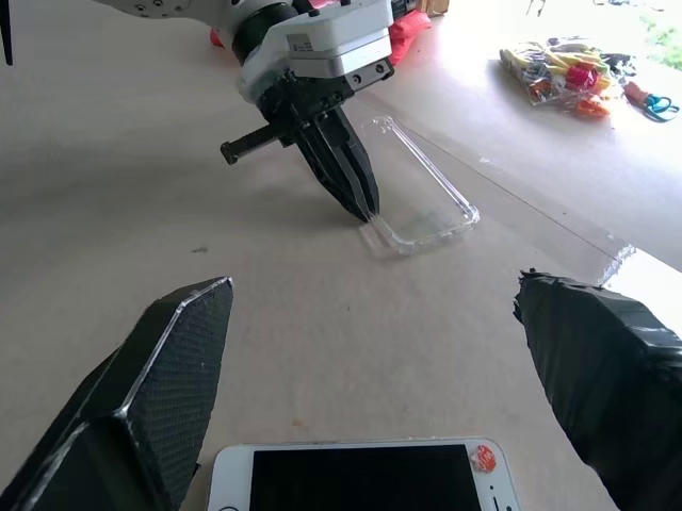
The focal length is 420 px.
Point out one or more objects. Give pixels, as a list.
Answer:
- clear plastic phone case [417, 196]

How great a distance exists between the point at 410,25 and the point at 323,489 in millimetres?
437

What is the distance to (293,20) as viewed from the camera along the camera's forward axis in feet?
0.667

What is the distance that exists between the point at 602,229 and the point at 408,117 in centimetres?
18.2

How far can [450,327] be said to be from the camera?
0.726 ft

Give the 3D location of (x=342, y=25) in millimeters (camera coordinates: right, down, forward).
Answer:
(3, -104, 186)

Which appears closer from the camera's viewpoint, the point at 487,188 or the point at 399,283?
the point at 399,283

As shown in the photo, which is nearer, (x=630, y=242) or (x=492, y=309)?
(x=492, y=309)

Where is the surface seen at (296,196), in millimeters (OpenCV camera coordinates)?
(-26, -40, 287)

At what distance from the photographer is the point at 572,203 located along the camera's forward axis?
30.0cm

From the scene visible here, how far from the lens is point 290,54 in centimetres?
21.3

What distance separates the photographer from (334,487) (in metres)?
0.163

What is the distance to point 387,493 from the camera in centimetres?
16.2

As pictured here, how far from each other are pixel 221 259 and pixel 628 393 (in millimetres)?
214

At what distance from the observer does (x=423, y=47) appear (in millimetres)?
498

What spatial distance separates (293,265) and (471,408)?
4.75 inches

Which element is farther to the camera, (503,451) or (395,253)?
(395,253)

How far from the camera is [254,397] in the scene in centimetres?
19.0
